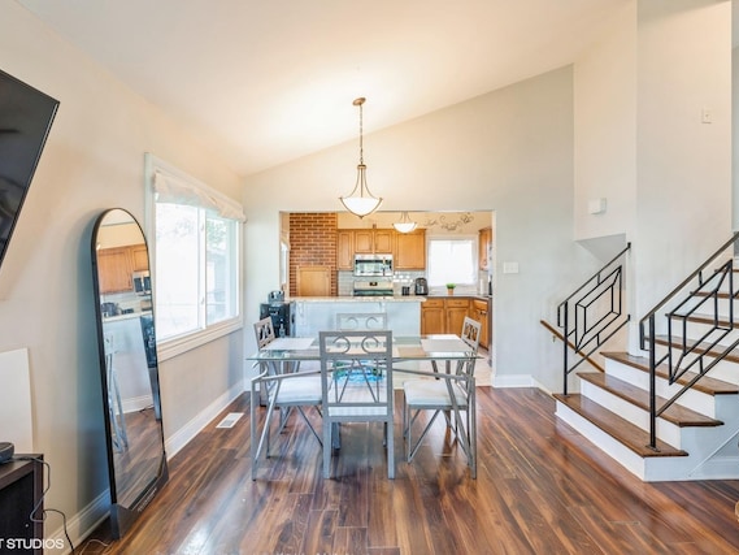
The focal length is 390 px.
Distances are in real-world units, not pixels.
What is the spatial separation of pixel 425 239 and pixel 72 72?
242 inches

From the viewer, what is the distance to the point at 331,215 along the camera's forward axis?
702 cm

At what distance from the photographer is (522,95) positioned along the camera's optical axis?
4391 mm

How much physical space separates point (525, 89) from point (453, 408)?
3709 mm

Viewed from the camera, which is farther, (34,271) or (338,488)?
(338,488)

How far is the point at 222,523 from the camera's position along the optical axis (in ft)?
6.66

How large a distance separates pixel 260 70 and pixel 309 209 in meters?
2.06

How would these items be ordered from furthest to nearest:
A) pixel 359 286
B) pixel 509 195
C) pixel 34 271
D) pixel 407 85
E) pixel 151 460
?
pixel 359 286 > pixel 509 195 > pixel 407 85 > pixel 151 460 > pixel 34 271

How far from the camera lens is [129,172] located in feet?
7.60

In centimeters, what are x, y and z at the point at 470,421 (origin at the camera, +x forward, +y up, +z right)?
(272, -101, 71)

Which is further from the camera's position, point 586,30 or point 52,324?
point 586,30

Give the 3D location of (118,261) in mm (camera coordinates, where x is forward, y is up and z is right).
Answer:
(2106, 84, -1344)

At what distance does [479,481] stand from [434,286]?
5.31 m

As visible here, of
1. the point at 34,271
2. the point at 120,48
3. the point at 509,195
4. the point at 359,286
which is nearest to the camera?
the point at 34,271

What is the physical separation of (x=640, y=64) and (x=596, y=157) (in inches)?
34.5

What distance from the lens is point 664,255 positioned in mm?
3339

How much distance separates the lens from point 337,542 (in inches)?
73.5

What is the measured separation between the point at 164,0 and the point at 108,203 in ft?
3.44

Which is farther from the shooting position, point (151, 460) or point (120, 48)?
point (151, 460)

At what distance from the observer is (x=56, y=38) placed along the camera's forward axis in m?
1.75

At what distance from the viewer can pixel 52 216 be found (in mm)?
1741

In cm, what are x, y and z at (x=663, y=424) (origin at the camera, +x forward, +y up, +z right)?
(256, -97, 194)

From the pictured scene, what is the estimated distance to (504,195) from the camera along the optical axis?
445 cm
